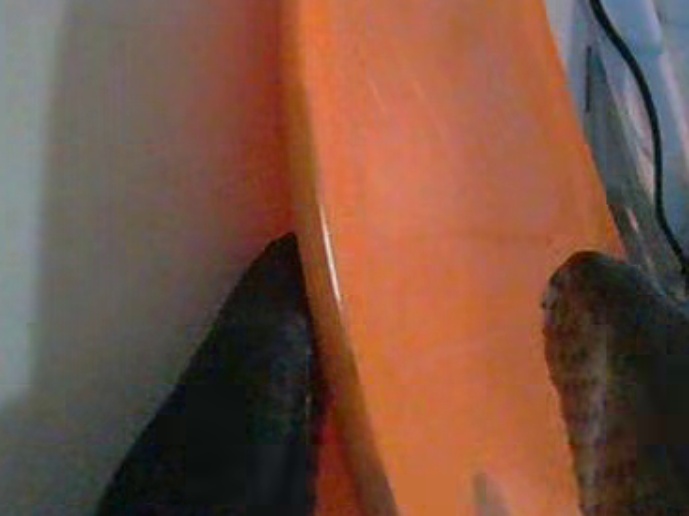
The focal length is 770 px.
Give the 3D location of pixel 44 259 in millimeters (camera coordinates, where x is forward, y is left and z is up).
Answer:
(78, 30, 0)

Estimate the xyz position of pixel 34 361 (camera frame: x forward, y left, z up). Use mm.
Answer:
(76, 30, -10)

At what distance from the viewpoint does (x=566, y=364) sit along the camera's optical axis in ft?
0.295

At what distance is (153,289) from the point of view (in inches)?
3.47

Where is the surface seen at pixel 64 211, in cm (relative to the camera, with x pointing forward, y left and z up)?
(8.1, 3.0, 0.5)

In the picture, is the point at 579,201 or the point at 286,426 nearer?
the point at 286,426

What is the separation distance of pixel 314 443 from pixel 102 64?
1.98 inches

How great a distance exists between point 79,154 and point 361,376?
0.039m

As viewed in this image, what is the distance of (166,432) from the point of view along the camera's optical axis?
0.064 meters

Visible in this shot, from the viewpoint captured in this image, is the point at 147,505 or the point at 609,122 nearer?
the point at 147,505

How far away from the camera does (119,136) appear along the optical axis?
8.9 cm

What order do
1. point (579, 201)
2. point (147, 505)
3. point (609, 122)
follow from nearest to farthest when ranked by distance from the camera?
point (147, 505)
point (579, 201)
point (609, 122)

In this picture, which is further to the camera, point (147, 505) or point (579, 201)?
point (579, 201)

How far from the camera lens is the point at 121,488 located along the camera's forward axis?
60mm

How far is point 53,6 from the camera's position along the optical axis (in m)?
0.085

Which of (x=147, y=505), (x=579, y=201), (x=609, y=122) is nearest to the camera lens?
(x=147, y=505)

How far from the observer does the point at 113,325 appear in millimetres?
83

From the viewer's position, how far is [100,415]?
0.080 m

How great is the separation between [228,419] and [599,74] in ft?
1.342

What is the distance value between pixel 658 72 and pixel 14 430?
0.512 m

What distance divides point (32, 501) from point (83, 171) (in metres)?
0.034

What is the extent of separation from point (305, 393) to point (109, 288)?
1.05 inches

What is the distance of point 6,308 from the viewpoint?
0.243 ft
